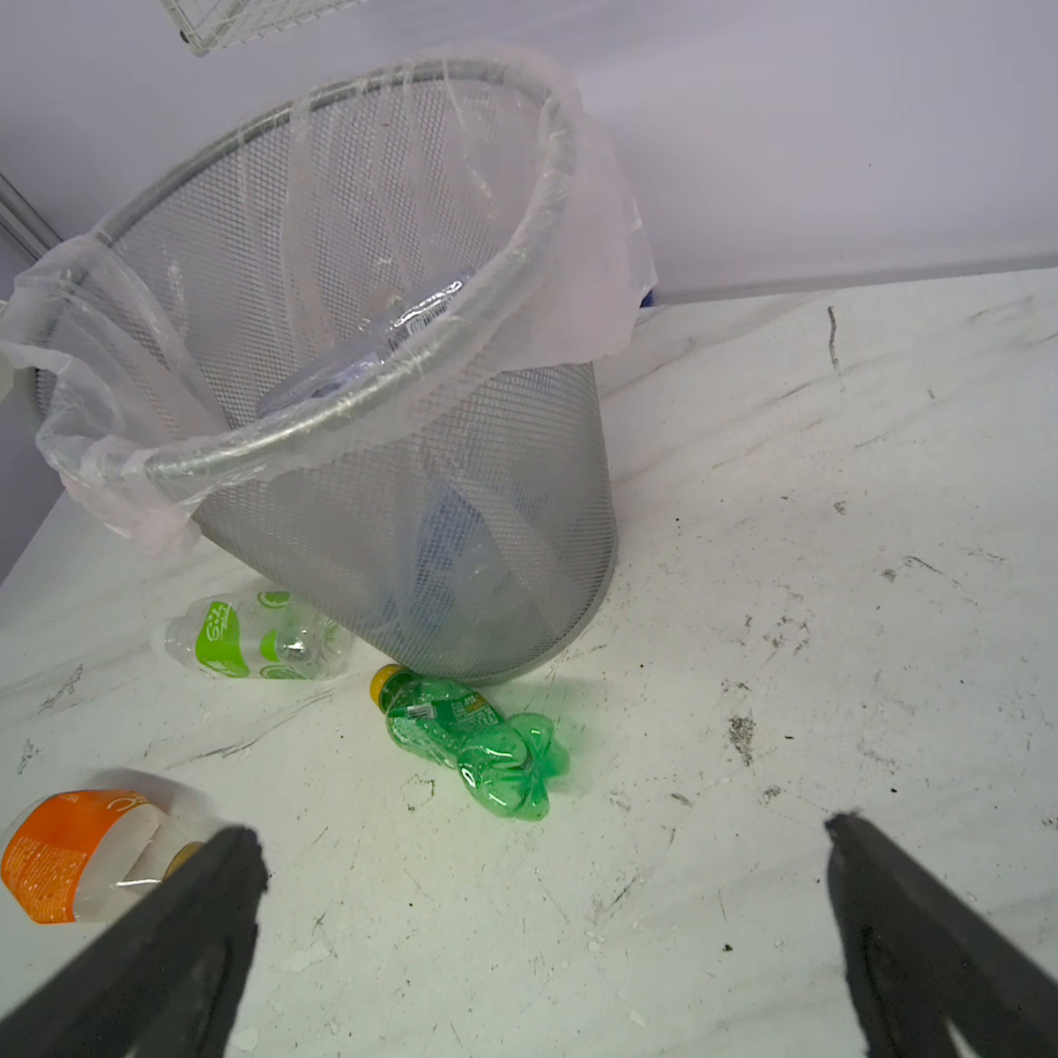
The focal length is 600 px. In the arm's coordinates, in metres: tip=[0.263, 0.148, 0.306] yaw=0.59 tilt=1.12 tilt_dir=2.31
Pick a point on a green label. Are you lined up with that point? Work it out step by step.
Green label: pixel (219, 637)
Going straight down, the gripper lands at: (691, 939)
Error right in the image: about -0.311 m
Error up in the image: about 0.178 m
Image right, in the arm's axes = (cos(yaw), sin(yaw)) = (cos(0.59), sin(0.59)) = (0.831, 0.556)
Image up, in the arm's axes = (-sin(yaw), cos(yaw)) = (-0.556, 0.831)
Move = error right * image right + error up * image up = -0.311 * (0.831, 0.556) + 0.178 * (-0.556, 0.831) = (-0.357, -0.025) m
New position = tip + move = (0.263, 0.148) + (-0.357, -0.025) = (-0.094, 0.123) m
Distance to move = sqrt((-0.357)^2 + (-0.025)^2) = 0.358 m
Lined up (within 0.02 m)? 0.358 >= 0.02, so no
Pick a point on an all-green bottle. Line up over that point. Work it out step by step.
All-green bottle: pixel (449, 725)
Going straight down, the gripper lands at: (691, 939)
Error right in the image: about -0.127 m
Error up in the image: about 0.103 m
Image right, in the arm's axes = (cos(yaw), sin(yaw)) = (cos(0.59), sin(0.59)) = (0.831, 0.556)
Image up, in the arm's axes = (-sin(yaw), cos(yaw)) = (-0.556, 0.831)
Move = error right * image right + error up * image up = -0.127 * (0.831, 0.556) + 0.103 * (-0.556, 0.831) = (-0.163, 0.015) m
New position = tip + move = (0.263, 0.148) + (-0.163, 0.015) = (0.100, 0.163) m
Distance to move = sqrt((-0.163)^2 + 0.015^2) = 0.164 m
Lined up before the move (within 0.02 m)? 0.164 >= 0.02, so no
